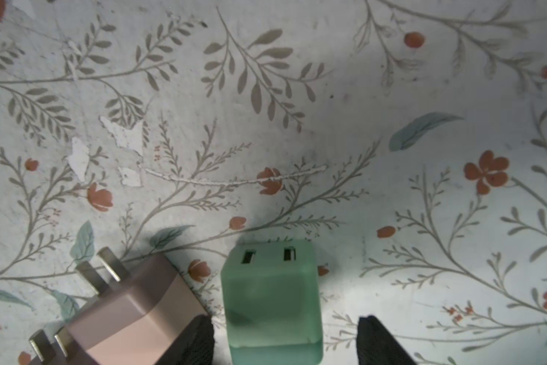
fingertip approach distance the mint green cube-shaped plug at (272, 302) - 0.7 cm
